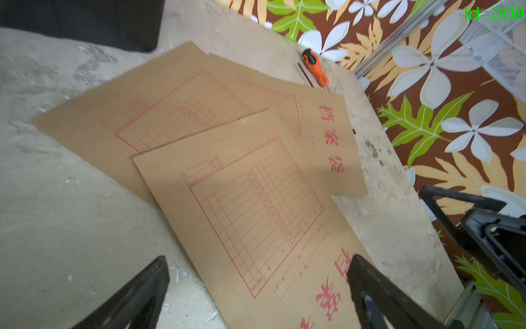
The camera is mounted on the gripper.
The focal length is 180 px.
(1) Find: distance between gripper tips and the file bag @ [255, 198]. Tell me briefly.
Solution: Roughly 0.155m.
